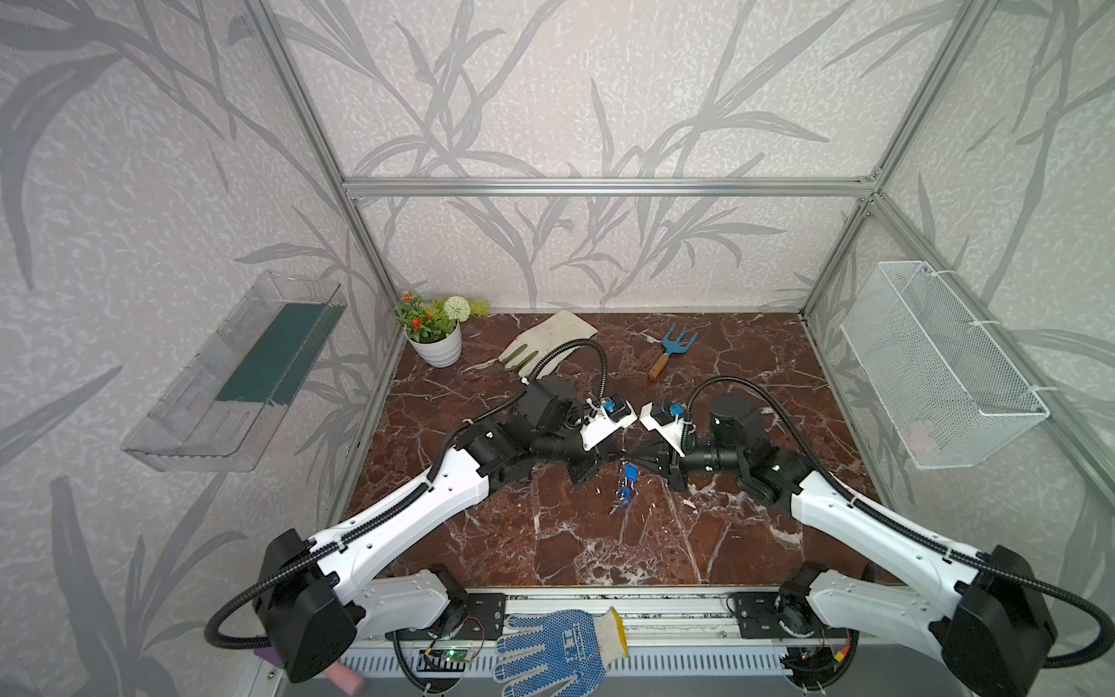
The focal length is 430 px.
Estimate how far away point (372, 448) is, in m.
0.97
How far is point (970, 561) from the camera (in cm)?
42.8
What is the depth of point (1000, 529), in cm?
70.5
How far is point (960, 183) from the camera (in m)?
0.79
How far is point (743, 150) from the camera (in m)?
0.93
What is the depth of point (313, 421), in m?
0.90
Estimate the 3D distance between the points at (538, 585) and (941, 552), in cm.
61.6
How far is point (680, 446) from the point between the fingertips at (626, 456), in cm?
11.6
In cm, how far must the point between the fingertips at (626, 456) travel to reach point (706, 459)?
13.9
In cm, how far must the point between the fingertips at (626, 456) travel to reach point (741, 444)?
20.2
